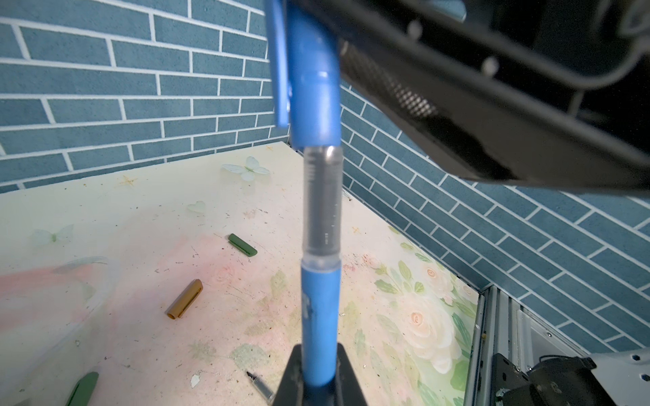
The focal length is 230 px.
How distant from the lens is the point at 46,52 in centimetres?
30.5

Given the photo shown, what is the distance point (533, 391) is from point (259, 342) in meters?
0.404

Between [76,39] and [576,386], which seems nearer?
[576,386]

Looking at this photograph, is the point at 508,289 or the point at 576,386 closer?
the point at 576,386

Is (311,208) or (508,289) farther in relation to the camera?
(508,289)

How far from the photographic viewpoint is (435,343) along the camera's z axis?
423 mm

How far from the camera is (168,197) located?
445 mm

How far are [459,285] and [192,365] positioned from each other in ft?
1.911

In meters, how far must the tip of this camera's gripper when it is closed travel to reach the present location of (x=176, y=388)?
0.265

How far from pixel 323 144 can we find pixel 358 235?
52.1 cm

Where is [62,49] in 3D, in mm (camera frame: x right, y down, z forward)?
(-348, -223, 315)

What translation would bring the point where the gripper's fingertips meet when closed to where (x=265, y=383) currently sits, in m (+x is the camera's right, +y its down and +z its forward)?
(-0.064, 0.143, 0.199)

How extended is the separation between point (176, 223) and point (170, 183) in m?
0.108

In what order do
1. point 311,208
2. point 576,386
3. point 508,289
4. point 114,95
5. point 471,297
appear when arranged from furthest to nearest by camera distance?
1. point 508,289
2. point 471,297
3. point 114,95
4. point 576,386
5. point 311,208

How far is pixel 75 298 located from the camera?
0.946 feet

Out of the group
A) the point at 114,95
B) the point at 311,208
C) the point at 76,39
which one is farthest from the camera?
the point at 114,95

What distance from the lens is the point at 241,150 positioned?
642 mm

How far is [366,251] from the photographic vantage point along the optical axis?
0.533 m

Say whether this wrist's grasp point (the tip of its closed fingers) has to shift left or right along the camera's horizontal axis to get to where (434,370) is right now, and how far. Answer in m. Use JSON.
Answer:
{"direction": "right", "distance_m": 0.202}

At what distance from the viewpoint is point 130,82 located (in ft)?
1.274

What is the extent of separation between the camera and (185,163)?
528 millimetres

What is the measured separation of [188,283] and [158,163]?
30.7 cm

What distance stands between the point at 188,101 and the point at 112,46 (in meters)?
0.136

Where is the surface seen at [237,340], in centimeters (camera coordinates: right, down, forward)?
(-10.9, 15.3, 31.7)

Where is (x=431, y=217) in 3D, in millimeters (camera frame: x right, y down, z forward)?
(324, -11, 641)

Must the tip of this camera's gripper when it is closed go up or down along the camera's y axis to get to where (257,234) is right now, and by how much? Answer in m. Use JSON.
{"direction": "up", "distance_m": 0.026}

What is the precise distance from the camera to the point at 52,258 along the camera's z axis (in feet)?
1.019
